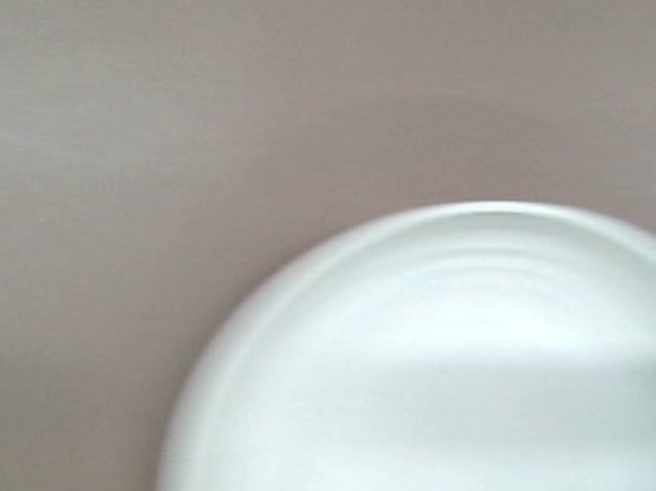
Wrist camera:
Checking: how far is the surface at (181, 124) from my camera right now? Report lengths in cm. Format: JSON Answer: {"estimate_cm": 24.6}
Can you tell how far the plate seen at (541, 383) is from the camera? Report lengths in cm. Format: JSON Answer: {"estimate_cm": 23.6}
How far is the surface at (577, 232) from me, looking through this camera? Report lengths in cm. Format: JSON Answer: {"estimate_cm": 22.5}
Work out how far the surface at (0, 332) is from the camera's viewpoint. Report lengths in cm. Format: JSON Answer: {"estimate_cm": 24.7}
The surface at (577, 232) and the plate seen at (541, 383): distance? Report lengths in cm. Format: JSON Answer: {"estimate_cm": 5.2}
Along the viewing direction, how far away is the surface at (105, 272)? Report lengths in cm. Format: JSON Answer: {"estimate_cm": 24.6}
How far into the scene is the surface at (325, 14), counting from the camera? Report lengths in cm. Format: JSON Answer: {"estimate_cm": 24.5}
